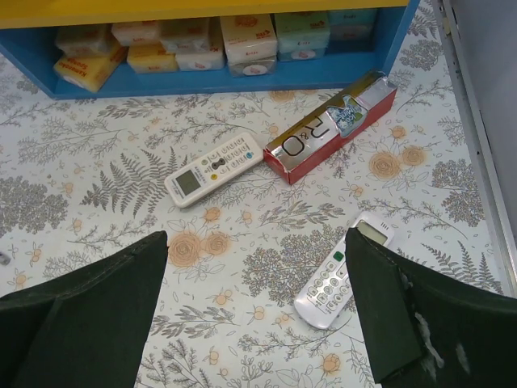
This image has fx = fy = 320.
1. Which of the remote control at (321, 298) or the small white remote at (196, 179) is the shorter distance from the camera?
The remote control.
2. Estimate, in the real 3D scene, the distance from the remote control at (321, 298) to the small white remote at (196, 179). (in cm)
20.7cm.
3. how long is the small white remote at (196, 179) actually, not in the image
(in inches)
5.0in.
